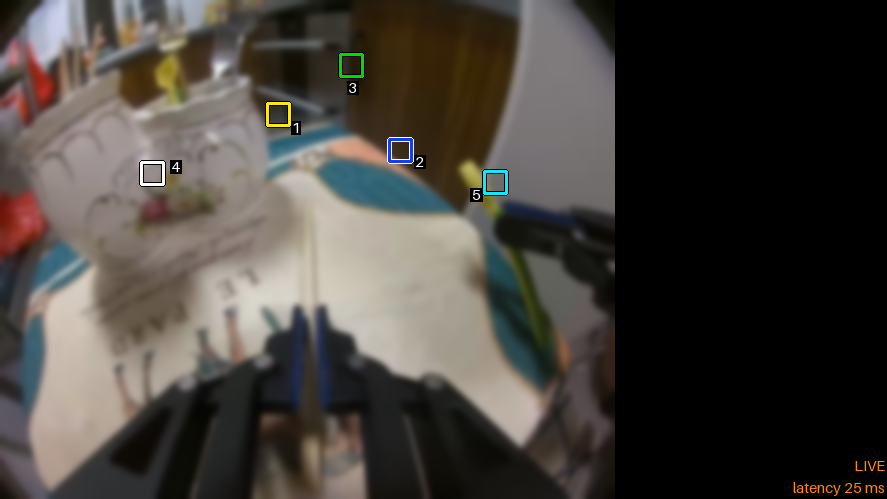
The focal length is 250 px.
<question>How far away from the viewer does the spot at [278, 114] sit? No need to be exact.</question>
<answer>95 centimeters</answer>
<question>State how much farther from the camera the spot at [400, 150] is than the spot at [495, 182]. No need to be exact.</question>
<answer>26 centimeters</answer>
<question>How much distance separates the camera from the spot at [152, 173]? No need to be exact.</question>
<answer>12 centimeters</answer>
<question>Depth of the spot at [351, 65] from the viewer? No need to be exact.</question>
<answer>49 centimeters</answer>
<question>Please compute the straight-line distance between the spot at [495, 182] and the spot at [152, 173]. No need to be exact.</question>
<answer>39 centimeters</answer>
